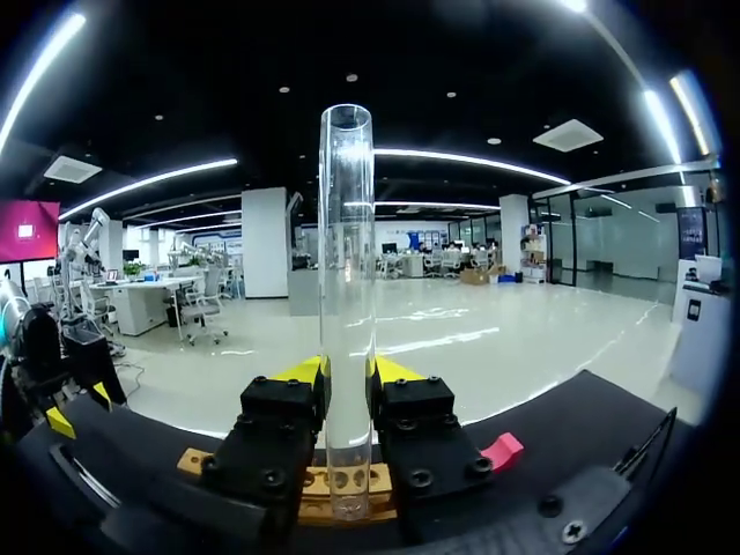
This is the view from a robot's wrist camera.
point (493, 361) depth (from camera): 208 centimetres
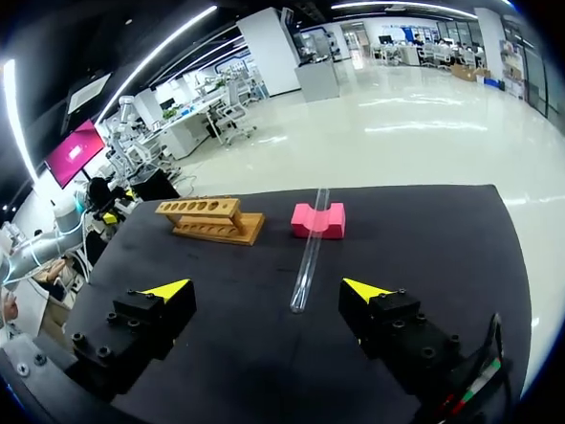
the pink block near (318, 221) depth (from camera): 32 centimetres
